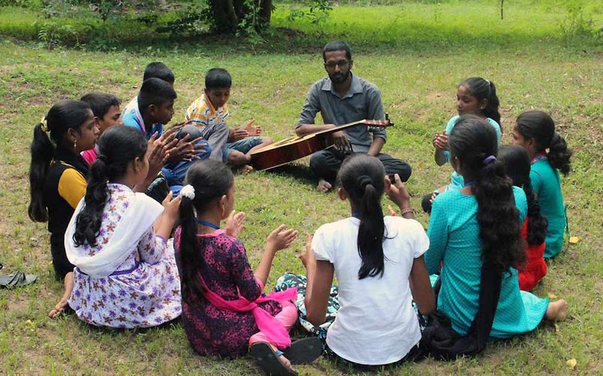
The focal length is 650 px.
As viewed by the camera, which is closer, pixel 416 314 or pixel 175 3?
pixel 416 314

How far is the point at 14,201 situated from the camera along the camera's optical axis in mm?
5934

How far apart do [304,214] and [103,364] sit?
260 centimetres

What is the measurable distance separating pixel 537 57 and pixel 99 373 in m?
10.9

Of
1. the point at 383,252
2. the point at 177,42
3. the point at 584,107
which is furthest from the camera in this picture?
the point at 177,42

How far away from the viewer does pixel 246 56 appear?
1310cm

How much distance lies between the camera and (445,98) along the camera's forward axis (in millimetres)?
9375

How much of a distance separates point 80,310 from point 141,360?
0.57 m

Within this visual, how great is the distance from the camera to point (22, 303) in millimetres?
4215

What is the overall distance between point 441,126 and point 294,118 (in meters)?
2.07

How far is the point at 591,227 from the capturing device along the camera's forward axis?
567 cm

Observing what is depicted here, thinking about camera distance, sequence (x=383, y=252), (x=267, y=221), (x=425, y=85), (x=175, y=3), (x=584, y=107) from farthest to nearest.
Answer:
(x=175, y=3), (x=425, y=85), (x=584, y=107), (x=267, y=221), (x=383, y=252)

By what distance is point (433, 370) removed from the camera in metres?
3.51

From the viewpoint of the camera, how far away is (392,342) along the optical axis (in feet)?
11.1

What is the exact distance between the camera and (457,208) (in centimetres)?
351

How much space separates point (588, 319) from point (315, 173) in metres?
3.22

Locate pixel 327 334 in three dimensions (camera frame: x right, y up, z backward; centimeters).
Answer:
(14, -81, -358)

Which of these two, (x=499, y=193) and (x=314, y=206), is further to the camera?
(x=314, y=206)

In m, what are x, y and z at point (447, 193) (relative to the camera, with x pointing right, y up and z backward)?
(0.80, -0.03, -3.53)

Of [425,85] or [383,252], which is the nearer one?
[383,252]

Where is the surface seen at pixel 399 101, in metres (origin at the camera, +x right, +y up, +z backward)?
(1.43, 1.26, -9.45)

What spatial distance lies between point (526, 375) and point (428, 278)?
0.76m

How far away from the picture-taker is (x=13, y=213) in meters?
5.66
